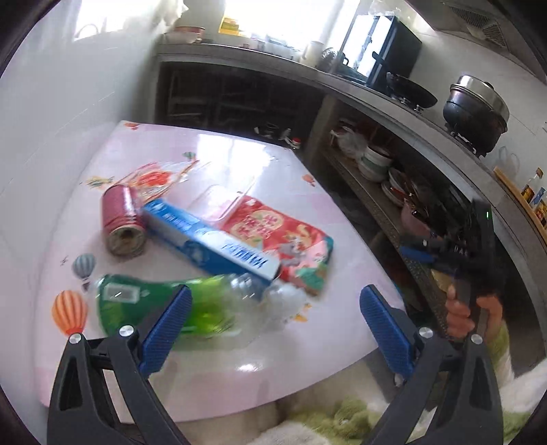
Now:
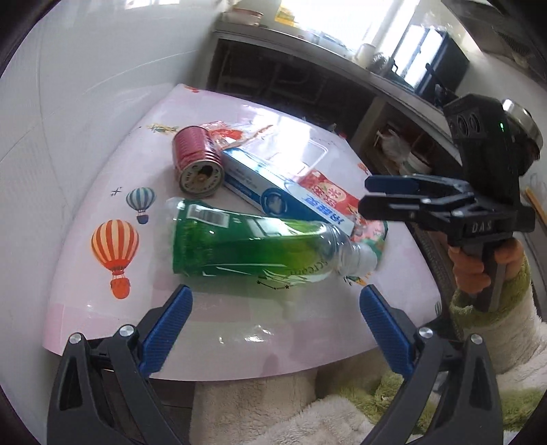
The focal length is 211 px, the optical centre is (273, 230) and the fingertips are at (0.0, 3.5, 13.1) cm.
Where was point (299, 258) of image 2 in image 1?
[207, 320]
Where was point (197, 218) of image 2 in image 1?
[112, 297]
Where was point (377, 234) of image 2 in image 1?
[317, 260]
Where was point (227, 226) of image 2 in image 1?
[137, 300]
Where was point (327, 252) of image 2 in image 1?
[235, 309]
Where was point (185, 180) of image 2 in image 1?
[113, 246]
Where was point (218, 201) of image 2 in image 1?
[146, 257]
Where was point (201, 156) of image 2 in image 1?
[119, 223]
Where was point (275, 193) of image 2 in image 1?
[194, 245]
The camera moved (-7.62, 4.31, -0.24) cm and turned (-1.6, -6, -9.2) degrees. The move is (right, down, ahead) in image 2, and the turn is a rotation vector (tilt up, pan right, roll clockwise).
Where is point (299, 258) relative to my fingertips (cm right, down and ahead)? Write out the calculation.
In image 1: (207, 320)
Lens distortion: too large to triangulate
Depth ~ 18.2 cm
Right of the camera = (x - centre x) * depth / focal length = (299 - 273) * 18.2 / 211 = 2.2 cm
Down from the camera = (y - centre y) * depth / focal length = (258 - 230) * 18.2 / 211 = 2.4 cm
Offset = (right, down, depth) - fingertips = (2.2, 2.4, 18.2) - (0.0, 3.5, 13.1) = (2.2, -1.1, 5.1) cm
Between the fingers? no
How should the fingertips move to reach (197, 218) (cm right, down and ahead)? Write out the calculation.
In image 1: (112, 297)
Lens distortion: too large to triangulate
Depth ~ 15.8 cm
Right of the camera ~ -6.1 cm
Down from the camera ~ -0.9 cm
Offset = (right, down, depth) - fingertips = (-6.1, -0.9, 15.8) - (0.0, 3.5, 13.1) = (-6.1, -4.4, 2.7) cm
Between the fingers? no
